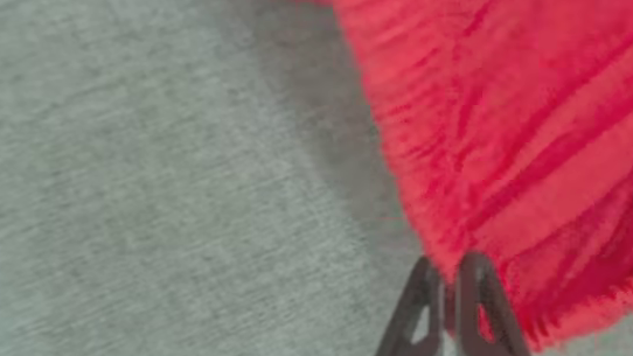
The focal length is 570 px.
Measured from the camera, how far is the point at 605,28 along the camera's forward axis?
0.110 meters

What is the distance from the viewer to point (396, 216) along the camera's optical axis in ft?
0.368

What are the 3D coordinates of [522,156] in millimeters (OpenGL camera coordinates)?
(40, 4, -107)

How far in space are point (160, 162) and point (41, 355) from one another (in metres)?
0.039

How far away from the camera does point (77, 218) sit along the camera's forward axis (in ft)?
0.356

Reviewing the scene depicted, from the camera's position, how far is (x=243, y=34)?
11.2 centimetres

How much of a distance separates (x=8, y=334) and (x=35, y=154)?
3.1 cm

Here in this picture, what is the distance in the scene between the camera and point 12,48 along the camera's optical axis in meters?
0.110

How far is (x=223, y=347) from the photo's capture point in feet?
0.357

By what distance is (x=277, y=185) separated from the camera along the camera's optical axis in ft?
0.364

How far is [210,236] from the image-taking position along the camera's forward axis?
0.110 m

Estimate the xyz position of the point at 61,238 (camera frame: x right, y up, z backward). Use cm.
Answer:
(-4.3, -1.1, -10.8)

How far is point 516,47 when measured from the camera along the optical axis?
0.361ft

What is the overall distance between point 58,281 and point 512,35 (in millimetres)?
95

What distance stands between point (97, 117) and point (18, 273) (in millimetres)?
30

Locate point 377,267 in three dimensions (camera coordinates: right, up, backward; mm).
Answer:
(12, -18, -111)

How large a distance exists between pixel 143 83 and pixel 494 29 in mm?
67

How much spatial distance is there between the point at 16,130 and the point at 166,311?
1.57 inches
